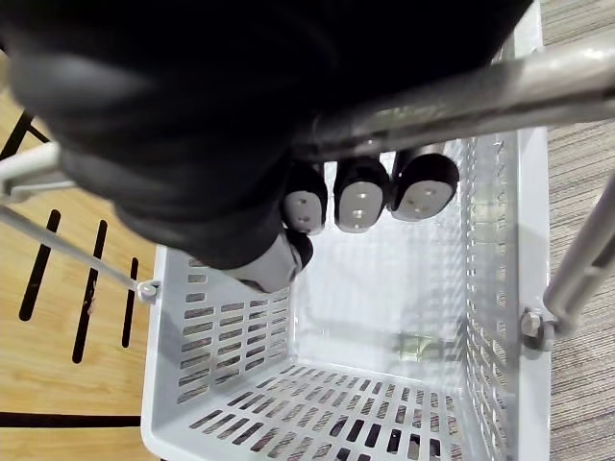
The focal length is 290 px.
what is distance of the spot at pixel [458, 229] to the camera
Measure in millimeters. ~328 mm
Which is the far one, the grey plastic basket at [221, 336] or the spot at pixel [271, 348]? the spot at pixel [271, 348]
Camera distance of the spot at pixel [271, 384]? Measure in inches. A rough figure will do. ~12 in
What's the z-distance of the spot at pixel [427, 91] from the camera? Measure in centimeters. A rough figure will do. ~5 cm
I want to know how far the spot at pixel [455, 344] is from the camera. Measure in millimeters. ~311 mm
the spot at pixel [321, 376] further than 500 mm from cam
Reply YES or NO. NO
